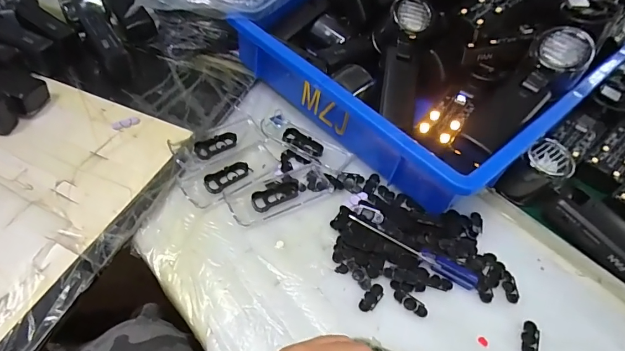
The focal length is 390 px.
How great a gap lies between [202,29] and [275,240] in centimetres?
34.3

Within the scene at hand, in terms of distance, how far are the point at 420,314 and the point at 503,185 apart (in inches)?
7.71

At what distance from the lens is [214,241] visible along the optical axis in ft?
1.178

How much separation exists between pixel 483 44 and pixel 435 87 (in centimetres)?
6.7

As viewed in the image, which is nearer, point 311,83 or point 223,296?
point 223,296

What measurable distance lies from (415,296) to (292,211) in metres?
0.137

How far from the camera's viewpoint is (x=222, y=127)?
45.7 centimetres

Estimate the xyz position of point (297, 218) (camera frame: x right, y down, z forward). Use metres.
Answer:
(-0.016, 0.043, 0.388)

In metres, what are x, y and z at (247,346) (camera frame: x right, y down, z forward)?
(-0.052, 0.135, 0.299)

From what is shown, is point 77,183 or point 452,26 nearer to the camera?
point 77,183

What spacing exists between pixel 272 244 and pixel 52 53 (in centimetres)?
37.8

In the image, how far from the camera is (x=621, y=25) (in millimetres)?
524

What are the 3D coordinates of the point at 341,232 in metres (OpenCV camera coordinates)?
(0.027, 0.056, 0.380)

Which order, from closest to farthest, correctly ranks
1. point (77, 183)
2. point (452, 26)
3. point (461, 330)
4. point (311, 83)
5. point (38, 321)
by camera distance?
point (38, 321)
point (461, 330)
point (77, 183)
point (311, 83)
point (452, 26)

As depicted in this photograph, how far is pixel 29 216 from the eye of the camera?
0.333m

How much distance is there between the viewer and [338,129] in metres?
0.453

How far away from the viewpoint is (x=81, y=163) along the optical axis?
39.2cm

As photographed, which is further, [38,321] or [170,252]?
[170,252]

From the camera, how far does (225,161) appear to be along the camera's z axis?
422 millimetres

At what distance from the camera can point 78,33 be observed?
1.694 ft

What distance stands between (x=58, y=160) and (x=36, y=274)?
0.136 m

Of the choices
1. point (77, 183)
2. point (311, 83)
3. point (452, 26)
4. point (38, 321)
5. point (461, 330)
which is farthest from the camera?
point (452, 26)

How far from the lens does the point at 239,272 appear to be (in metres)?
0.341
